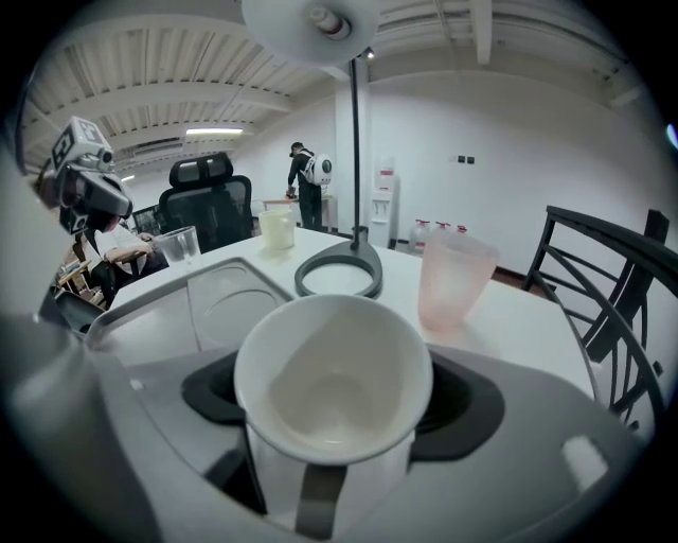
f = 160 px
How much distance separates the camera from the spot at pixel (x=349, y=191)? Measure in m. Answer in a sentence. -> Seen from the camera, the spot at pixel (x=349, y=191) lies at a depth of 2.44 meters.
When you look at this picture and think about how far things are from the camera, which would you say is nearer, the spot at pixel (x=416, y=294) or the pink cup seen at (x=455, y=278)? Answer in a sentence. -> Of the spot at pixel (x=416, y=294) and the pink cup seen at (x=455, y=278), the camera is closer to the pink cup seen at (x=455, y=278).
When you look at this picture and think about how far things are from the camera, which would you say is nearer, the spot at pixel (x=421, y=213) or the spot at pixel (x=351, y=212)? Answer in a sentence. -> When the spot at pixel (x=421, y=213) and the spot at pixel (x=351, y=212) are compared by distance to the camera, the closer is the spot at pixel (x=421, y=213).
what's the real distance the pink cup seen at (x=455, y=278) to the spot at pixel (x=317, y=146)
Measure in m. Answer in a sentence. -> A string stretched from the pink cup seen at (x=455, y=278) to the spot at pixel (x=317, y=146) would measure 3.38 meters.
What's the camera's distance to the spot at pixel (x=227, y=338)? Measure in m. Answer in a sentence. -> From the look of it, the spot at pixel (x=227, y=338) is 0.14 meters from the camera.
